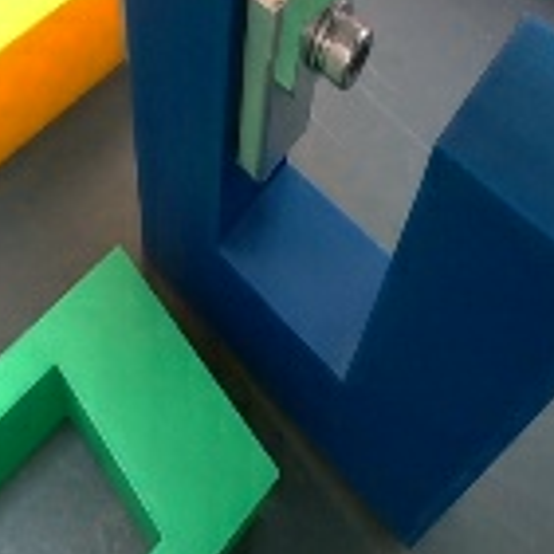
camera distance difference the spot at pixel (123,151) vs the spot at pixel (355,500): 28 millimeters
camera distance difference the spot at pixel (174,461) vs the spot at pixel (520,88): 36 millimeters
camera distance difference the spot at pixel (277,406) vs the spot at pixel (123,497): 24 millimeters
